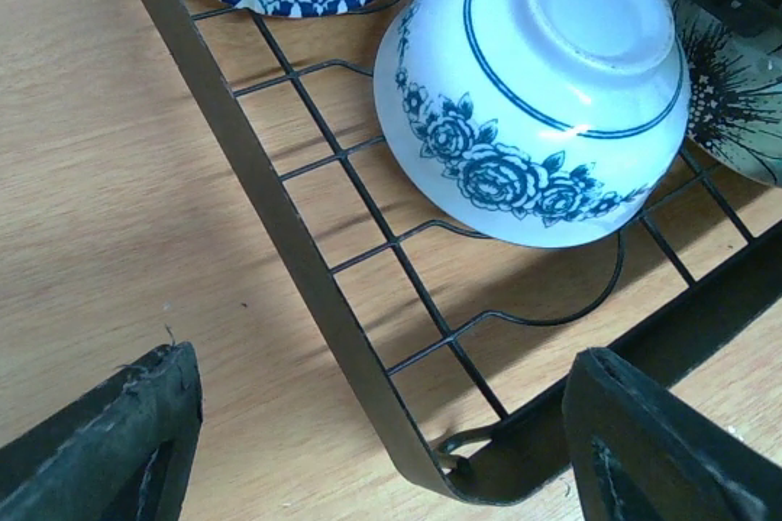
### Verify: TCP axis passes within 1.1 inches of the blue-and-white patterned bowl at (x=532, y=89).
no

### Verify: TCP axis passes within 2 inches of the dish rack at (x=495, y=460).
no

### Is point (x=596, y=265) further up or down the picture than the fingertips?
In the picture, point (x=596, y=265) appears further up.

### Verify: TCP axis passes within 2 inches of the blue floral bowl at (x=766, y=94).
no

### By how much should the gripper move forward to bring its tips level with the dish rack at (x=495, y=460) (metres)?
The dish rack at (x=495, y=460) is 0.032 metres ahead.

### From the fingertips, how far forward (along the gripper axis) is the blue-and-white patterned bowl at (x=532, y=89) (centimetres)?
Roughly 7.7 centimetres.

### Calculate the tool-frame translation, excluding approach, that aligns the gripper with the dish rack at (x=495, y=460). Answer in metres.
Go 0.030 metres right and 0.062 metres down.

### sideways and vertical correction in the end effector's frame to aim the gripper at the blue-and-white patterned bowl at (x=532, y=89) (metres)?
Move 0.040 metres right and 0.027 metres up.

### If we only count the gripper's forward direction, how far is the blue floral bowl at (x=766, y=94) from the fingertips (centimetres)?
11.1 centimetres along the approach axis.

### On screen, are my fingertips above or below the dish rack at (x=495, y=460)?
In the picture, the fingertips are above the dish rack at (x=495, y=460).

